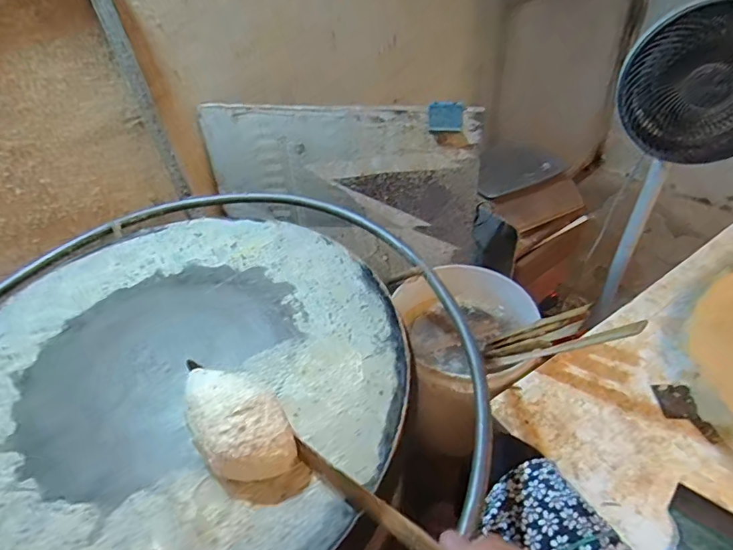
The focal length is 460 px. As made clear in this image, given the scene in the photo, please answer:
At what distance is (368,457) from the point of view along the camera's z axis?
0.505 m

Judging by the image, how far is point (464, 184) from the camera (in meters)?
1.012

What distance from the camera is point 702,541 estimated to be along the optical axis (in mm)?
569

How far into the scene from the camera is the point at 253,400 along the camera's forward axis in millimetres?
481

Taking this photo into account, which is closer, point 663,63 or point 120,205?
point 663,63

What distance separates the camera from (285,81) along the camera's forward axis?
1127 millimetres

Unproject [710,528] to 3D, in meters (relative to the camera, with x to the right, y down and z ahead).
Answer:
(0.430, 0.317, 0.580)

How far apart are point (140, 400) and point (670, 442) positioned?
2.426 feet

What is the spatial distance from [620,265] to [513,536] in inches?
40.15

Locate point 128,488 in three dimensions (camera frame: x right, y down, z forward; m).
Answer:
(-0.254, 0.227, 0.493)

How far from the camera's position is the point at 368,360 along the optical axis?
592 millimetres

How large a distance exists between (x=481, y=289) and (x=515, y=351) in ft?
0.699

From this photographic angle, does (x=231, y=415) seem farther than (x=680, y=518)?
No

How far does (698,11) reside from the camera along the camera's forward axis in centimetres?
80.2

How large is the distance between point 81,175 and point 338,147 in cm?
51.3

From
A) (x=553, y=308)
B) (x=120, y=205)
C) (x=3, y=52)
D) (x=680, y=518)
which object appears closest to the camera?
(x=680, y=518)

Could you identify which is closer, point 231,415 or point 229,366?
point 231,415

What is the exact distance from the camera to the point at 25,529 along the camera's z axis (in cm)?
47.3

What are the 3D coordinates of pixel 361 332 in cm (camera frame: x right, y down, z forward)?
(-0.7, 7.8, 62.8)

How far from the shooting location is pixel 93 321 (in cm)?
65.8

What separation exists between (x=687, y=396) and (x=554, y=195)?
0.820m

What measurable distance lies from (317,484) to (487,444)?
19.6 centimetres

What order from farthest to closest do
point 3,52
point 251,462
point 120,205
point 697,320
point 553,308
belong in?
point 553,308
point 120,205
point 697,320
point 3,52
point 251,462
